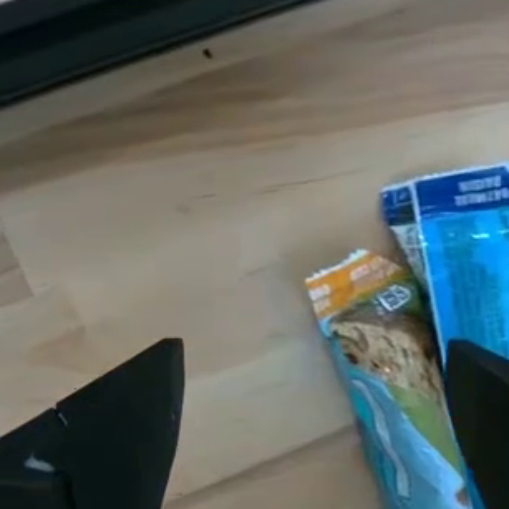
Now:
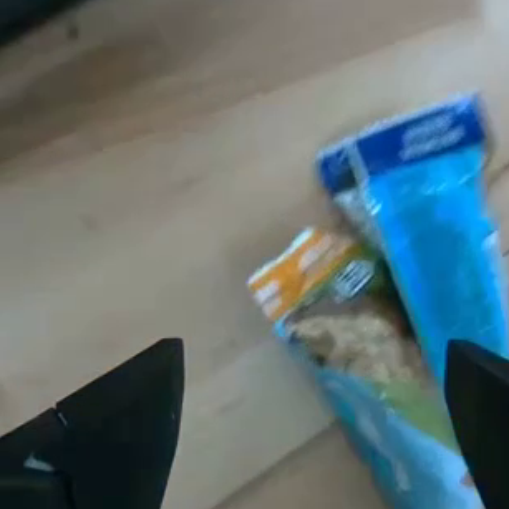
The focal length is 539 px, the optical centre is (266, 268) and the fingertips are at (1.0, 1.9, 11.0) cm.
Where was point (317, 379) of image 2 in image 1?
[346, 376]
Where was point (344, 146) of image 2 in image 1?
[406, 186]
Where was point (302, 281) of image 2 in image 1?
[350, 290]
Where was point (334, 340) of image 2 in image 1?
[367, 345]
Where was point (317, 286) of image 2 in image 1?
[362, 297]
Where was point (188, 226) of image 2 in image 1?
[264, 225]
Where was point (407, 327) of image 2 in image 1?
[432, 348]
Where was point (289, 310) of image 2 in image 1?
[334, 312]
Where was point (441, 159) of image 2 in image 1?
[489, 212]
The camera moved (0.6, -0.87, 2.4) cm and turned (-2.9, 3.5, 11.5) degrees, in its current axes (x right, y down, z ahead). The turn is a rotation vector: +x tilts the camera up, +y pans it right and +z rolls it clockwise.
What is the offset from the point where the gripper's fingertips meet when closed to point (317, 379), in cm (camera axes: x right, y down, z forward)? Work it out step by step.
Match in image 1: (346, 376)
Lens distortion: small
Without the rotation = (346, 376) rotated by (2.9, -3.5, -11.5) degrees = (329, 333)
Shift in y = 333 - 379 = -46 px
Pixels from centre = 333 - 268 = 65 px
Depth = (focal length · move down - pixels from centre · move ahead) / shift = (539 · (-0.87) - 65 · 2.4) / (-46) = (-468.93 - 156) / (-46) = -624.93 / (-46) = 13.6 cm
Right of the camera = (x - centre x) · depth / focal length = (317 - 266) · 13.6 / 539 = 1.3 cm
Down from the camera = (y - centre y) · depth / focal length = (379 - 268) · 13.6 / 539 = 2.8 cm
From the fingertips = (right, down, depth) - fingertips = (1.3, 2.8, 13.6) - (1.0, 1.9, 11.0) = (0.3, 0.9, 2.6) cm
Would closing now pinch that exact spot? no
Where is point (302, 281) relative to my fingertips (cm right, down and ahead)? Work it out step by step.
Match in image 1: (350, 290)
Lens distortion: small
Without the rotation = (350, 290) rotated by (2.9, -3.5, -11.5) degrees = (317, 249)
Shift in y = 249 - 281 = -32 px
Pixels from centre = 249 - 268 = -19 px
Depth = (focal length · move down - pixels from centre · move ahead) / shift = (539 · (-0.87) - (-19) · 2.4) / (-32) = (-468.93 - (-45.6)) / (-32) = -423.33 / (-32) = 13.2 cm
Right of the camera = (x - centre x) · depth / focal length = (302 - 266) · 13.2 / 539 = 0.9 cm
Down from the camera = (y - centre y) · depth / focal length = (281 - 268) · 13.2 / 539 = 0.3 cm
From the fingertips = (right, down, depth) - fingertips = (0.9, 0.3, 13.2) - (1.0, 1.9, 11.0) = (-0.1, -1.6, 2.2) cm
Would closing now pinch that exact spot? no
